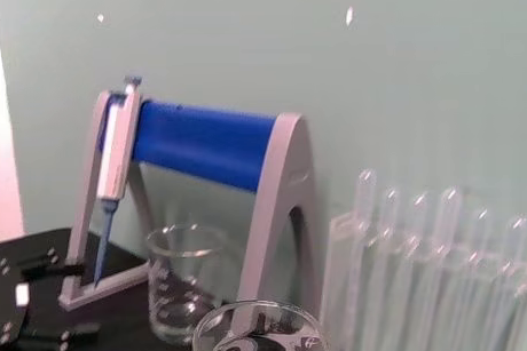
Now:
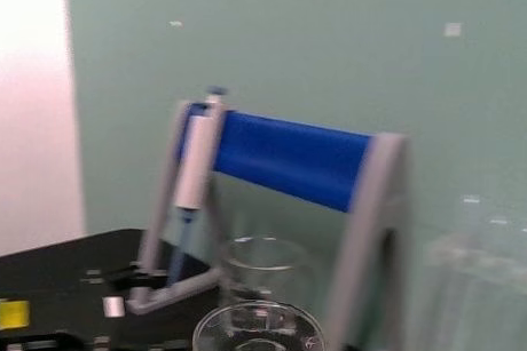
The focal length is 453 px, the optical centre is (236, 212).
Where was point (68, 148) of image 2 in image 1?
[1, 149]
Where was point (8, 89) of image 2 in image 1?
out of view
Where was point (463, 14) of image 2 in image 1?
[357, 3]
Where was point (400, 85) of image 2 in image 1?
[307, 72]
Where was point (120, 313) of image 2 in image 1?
[26, 301]
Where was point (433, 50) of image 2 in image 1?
[334, 38]
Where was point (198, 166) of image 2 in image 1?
[118, 155]
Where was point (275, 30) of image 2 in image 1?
[194, 23]
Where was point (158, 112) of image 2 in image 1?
[89, 109]
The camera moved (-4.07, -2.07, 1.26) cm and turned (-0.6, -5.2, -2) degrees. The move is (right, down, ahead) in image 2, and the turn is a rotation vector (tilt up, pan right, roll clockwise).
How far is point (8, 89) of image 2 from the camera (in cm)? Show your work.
Same point in image 1: out of view, so can't triangulate
Depth ≈ 92.5 cm
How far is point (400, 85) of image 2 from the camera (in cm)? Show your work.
Same point in image 1: (307, 72)
Lens distortion: small
With the camera's turn undone = (307, 72) rotated by (0.6, 5.2, 2) degrees = (355, 67)
Shift in x = 355 - 400 = -45 px
Pixels from centre = 355 - 236 = 119 px
Depth = (focal length · move right - pixels from centre · move ahead) / shift = (453 · (-4.07) - 119 · 1.26) / (-45) = (-1843.71 - 149.94) / (-45) = -1993.65 / (-45) = 44.3 cm
